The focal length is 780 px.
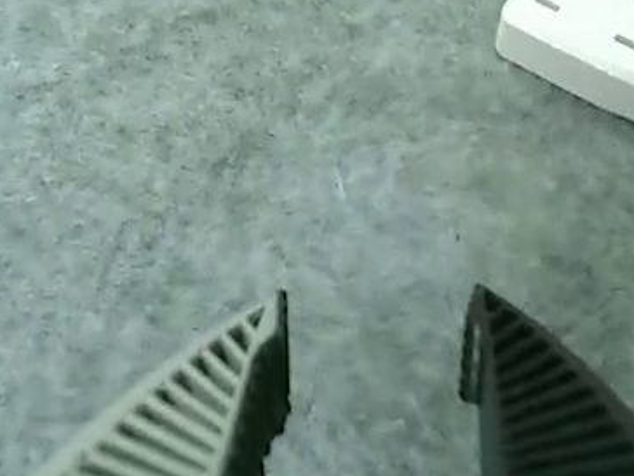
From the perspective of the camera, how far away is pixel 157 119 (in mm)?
202

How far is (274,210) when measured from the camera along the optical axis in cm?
19.3

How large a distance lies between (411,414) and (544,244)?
51 millimetres

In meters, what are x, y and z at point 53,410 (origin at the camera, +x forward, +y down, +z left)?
(0.180, 0.037, 0.057)

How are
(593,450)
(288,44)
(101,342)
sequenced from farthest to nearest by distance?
(288,44) > (101,342) > (593,450)

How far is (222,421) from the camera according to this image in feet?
0.32

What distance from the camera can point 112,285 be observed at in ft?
0.62

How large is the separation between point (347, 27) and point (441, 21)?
0.084ft

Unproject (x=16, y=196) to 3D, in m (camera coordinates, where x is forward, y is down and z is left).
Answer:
(0.196, -0.010, 0.072)

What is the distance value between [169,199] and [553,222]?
9.4 cm

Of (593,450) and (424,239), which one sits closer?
(593,450)

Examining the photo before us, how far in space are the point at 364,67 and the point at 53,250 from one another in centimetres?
8.9

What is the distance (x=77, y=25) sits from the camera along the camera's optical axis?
0.694 feet

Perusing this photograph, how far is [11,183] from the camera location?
197 mm

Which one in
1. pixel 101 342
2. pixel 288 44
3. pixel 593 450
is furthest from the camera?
pixel 288 44

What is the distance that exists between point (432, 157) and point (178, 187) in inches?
2.49

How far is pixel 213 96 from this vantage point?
203 millimetres

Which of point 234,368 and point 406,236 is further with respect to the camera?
point 406,236

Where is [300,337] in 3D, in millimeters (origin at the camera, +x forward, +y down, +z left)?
(183, 23, 4)

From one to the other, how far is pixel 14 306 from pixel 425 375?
3.74 inches

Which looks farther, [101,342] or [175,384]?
[101,342]

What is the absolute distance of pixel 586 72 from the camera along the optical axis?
186mm

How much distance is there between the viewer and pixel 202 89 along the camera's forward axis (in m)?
0.20
